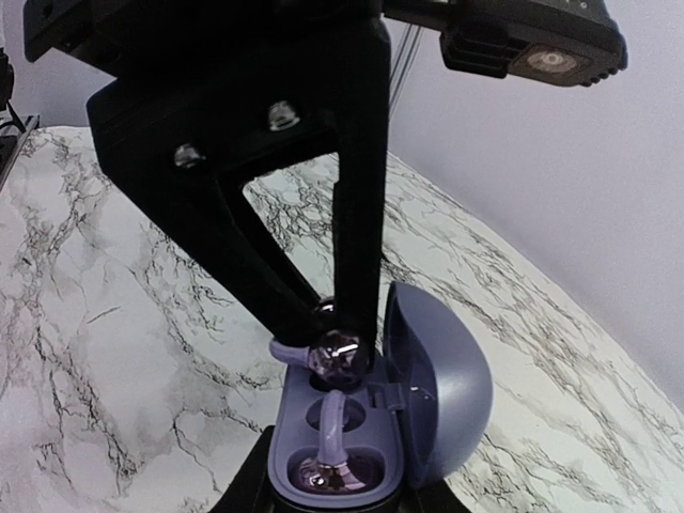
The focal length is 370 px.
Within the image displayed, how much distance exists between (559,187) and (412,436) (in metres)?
0.605

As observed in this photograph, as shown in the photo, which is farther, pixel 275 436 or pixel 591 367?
pixel 591 367

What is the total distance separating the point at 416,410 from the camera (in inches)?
2.52

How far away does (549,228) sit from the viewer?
0.547 meters

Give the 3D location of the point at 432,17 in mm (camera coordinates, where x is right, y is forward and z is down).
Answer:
(27, 82, -63)

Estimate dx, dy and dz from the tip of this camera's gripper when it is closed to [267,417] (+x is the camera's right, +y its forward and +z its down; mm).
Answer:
(-41, 116, 49)

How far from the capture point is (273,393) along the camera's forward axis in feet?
0.738

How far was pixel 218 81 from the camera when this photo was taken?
0.061 metres

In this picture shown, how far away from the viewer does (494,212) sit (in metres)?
0.635

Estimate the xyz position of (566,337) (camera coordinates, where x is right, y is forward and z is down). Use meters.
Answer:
(0.294, 0.391, 0.104)

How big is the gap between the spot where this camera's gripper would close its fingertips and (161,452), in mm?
133

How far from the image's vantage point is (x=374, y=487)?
6.2cm

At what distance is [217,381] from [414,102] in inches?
29.31

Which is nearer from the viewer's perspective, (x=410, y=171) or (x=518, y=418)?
(x=518, y=418)

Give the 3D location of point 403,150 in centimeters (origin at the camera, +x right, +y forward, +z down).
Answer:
(16.2, 81.3, -23.7)

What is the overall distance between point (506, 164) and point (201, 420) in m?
0.627

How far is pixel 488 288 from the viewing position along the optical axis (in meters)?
0.427

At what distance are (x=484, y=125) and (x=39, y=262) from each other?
0.709m

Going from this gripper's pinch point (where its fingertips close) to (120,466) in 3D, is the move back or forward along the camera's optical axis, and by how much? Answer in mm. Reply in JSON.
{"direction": "forward", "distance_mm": 57}

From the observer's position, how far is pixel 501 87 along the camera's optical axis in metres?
0.592

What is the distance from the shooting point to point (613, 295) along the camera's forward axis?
1.492ft

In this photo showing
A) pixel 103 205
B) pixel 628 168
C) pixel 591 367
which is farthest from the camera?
pixel 628 168

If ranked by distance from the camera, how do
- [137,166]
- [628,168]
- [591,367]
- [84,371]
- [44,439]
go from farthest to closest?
1. [628,168]
2. [591,367]
3. [84,371]
4. [44,439]
5. [137,166]

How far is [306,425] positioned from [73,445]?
16.9 centimetres

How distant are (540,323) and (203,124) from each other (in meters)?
0.446

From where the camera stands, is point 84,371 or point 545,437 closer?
point 84,371

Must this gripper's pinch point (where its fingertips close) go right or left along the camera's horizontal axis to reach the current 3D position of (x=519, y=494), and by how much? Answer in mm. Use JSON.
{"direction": "right", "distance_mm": 132}
